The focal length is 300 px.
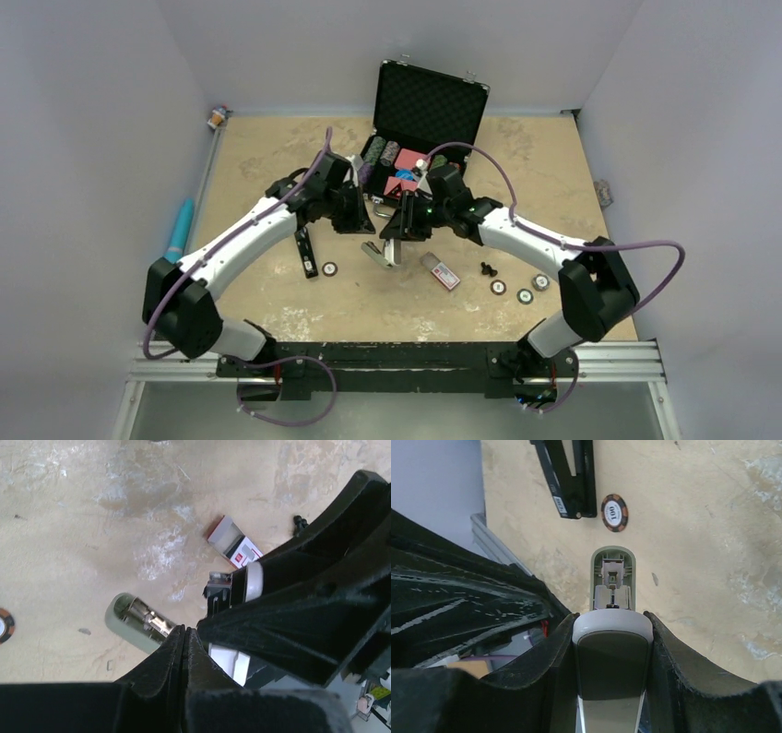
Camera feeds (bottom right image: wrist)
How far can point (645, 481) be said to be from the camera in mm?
274

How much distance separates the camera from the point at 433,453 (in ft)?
1.892

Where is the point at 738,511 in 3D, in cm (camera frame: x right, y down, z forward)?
(11.2, -5.5, 21.1)

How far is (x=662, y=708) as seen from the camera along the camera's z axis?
3.71 inches

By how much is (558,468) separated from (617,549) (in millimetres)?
159

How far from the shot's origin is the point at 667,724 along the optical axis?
8.4cm

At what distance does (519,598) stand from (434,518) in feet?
1.949

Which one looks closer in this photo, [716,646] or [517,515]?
[716,646]

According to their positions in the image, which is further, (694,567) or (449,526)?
(449,526)

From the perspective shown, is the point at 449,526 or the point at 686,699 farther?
the point at 449,526

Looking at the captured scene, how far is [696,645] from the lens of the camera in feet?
0.921

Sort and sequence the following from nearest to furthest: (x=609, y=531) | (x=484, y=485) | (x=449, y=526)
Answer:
(x=609, y=531) < (x=484, y=485) < (x=449, y=526)

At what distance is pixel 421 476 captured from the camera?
1.923 ft

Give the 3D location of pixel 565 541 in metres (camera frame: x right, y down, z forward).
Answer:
(-0.027, -0.061, 0.414)

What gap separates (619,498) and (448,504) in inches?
18.46

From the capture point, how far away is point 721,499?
0.220 meters

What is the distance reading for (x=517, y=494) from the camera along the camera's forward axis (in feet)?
1.613

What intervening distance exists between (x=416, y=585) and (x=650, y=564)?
0.218 meters

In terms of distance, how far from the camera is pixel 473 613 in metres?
0.139

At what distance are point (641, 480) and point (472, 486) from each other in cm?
48.4

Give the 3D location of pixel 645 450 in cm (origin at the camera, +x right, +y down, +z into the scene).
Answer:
(5.3, -12.1, 26.4)

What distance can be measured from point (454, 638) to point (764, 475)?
0.209 m

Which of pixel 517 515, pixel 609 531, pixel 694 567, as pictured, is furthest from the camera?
pixel 517 515
